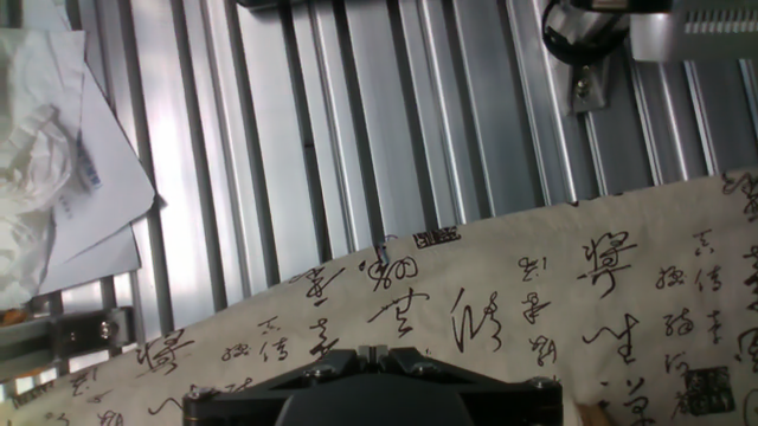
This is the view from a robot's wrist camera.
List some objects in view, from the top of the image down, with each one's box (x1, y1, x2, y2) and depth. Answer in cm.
gray metal device: [630, 0, 758, 62], 19.2 cm
metal bracket: [548, 5, 611, 115], 36.8 cm
crumpled white paper: [0, 30, 85, 309], 39.1 cm
white paper sheet: [50, 70, 155, 265], 38.4 cm
beige cloth with calligraphy: [0, 176, 758, 426], 36.3 cm
white paper sheet: [39, 226, 140, 295], 38.0 cm
metal bracket: [0, 308, 136, 380], 31.9 cm

